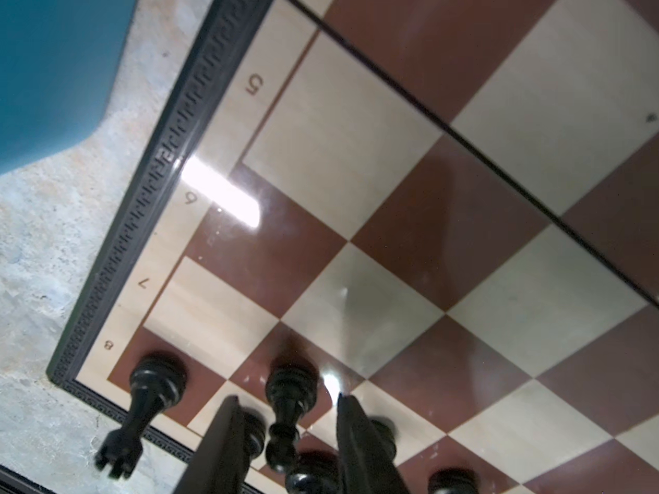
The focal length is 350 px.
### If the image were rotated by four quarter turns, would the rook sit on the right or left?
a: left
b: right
a

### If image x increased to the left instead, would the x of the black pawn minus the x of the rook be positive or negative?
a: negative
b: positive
a

